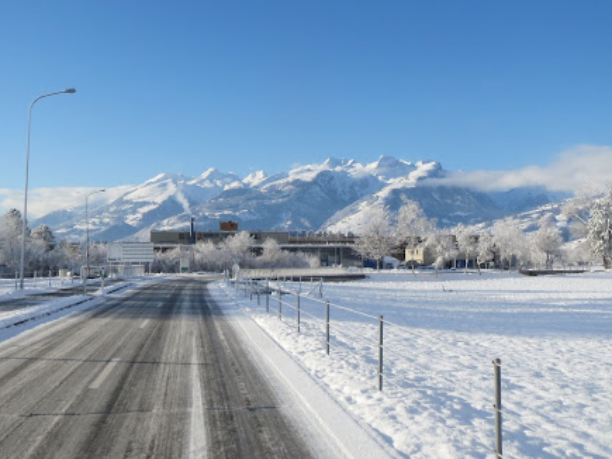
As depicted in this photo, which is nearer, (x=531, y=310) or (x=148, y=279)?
(x=531, y=310)

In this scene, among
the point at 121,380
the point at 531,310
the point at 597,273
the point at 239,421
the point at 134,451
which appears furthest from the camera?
the point at 597,273

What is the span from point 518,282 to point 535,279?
8291 millimetres

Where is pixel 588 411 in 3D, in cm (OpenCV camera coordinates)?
(418, 269, 790)

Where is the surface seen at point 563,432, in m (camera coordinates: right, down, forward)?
(3.23, 2.55, 6.72)

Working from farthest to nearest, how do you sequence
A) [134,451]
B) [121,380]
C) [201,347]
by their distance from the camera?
[201,347] > [121,380] > [134,451]

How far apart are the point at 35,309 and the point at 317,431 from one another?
18.9 metres

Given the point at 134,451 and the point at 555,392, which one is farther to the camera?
the point at 555,392

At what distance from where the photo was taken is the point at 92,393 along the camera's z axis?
7873 mm

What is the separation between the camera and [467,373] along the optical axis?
10218mm

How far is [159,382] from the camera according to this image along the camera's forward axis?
8702 millimetres

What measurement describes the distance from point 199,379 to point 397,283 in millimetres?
48414

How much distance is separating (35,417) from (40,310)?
52.5ft

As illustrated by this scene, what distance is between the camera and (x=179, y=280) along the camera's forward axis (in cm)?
6760

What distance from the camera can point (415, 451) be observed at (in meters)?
5.65

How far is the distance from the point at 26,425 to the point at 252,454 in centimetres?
289

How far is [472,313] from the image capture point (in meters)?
25.9

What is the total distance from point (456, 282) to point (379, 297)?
25934 mm

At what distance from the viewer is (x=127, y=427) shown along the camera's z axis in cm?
626

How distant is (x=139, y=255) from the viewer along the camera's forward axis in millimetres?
62649

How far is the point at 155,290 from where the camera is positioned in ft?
139

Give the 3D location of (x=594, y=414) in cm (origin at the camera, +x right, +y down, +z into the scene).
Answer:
(419, 268, 776)

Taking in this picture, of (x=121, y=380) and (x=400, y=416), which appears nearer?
(x=400, y=416)
